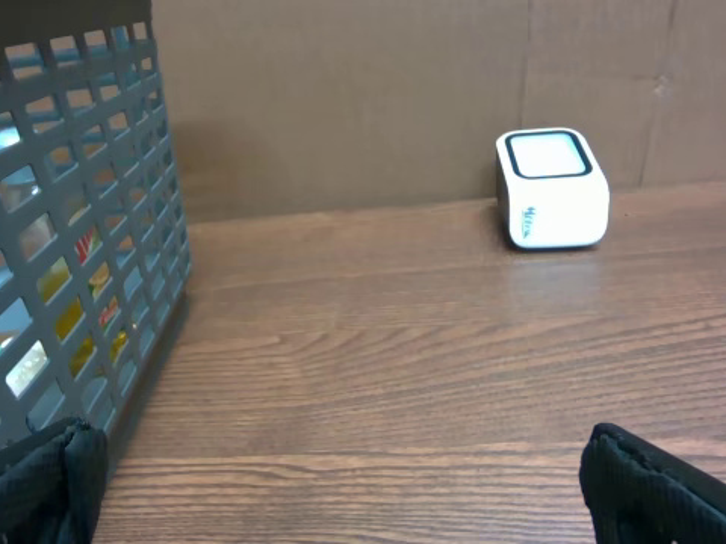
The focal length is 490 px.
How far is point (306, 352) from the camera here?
38.5cm

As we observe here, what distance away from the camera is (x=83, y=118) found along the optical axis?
248 millimetres

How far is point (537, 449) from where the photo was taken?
292 millimetres

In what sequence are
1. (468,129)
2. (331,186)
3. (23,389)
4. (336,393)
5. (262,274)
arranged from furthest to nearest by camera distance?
1. (331,186)
2. (468,129)
3. (262,274)
4. (336,393)
5. (23,389)

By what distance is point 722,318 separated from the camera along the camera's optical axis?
38.3 centimetres

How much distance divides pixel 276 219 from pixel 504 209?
279 mm

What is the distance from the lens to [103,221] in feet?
0.868

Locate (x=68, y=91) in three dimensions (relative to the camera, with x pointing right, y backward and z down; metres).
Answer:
(-0.148, -0.237, -0.091)

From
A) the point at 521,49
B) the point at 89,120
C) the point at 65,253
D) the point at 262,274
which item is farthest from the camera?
the point at 521,49

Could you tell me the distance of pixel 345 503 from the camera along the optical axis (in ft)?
0.883

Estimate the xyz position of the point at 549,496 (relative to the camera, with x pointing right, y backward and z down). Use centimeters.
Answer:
(9.9, -26.6, 12.0)

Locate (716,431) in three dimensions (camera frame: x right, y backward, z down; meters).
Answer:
(0.205, -0.294, 0.093)

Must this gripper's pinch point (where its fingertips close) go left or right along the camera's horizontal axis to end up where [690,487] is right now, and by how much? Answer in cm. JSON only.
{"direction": "right", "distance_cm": 5.2}

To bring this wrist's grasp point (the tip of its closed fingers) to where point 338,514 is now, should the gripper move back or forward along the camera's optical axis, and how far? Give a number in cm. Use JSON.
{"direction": "forward", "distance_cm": 16.9}

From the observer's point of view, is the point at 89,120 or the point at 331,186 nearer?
the point at 89,120

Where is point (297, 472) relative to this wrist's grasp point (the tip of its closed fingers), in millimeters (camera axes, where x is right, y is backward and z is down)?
(-33, -195, 85)

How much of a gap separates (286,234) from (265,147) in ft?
0.381

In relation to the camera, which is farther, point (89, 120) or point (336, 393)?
point (336, 393)

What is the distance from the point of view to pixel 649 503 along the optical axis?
0.257 feet

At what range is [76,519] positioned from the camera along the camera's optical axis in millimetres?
87

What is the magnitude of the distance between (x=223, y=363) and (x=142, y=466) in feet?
0.328

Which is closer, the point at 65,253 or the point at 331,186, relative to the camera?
the point at 65,253

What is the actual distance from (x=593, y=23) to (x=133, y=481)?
0.594 meters

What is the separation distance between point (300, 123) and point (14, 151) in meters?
0.419

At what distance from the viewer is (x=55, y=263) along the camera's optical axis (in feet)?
0.714

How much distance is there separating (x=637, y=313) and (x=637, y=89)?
0.300 meters

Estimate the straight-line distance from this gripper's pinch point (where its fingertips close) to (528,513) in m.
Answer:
0.209
